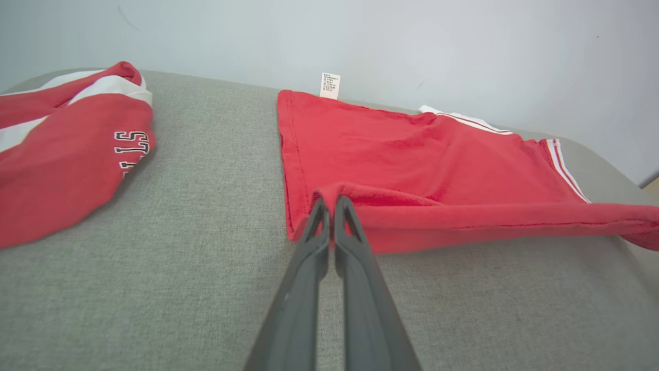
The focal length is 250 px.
How far away does the point at (529, 79) sit from the point where this was shot? Give it in cm.
58.2 centimeters
From the camera's point of view, is the point at (97, 348) or the point at (49, 167) farther away?
the point at (49, 167)
The point at (141, 242) nearer to the lens than the point at (587, 181)?
yep
